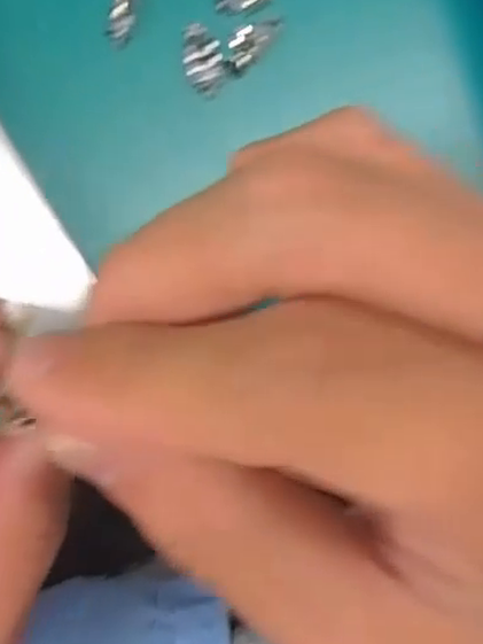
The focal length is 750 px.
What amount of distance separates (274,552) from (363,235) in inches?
1.95

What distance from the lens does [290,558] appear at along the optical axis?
11.1cm

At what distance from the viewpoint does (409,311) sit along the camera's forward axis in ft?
0.299

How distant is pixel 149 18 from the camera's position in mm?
269

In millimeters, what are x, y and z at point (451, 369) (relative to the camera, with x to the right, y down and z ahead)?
(25, 5, 86)

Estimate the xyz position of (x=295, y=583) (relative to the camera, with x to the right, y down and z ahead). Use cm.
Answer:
(0.8, 3.8, 11.2)

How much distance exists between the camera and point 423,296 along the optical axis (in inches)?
3.60

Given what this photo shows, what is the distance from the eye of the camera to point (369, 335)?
0.086m

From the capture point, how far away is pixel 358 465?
0.084 meters

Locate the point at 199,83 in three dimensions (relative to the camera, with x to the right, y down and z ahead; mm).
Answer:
(-16, -88, 271)

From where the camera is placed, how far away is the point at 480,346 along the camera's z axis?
0.090 metres

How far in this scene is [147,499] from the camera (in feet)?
0.369

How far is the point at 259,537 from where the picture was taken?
0.111 m

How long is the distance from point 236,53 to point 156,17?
32mm

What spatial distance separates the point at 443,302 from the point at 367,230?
1.3 cm
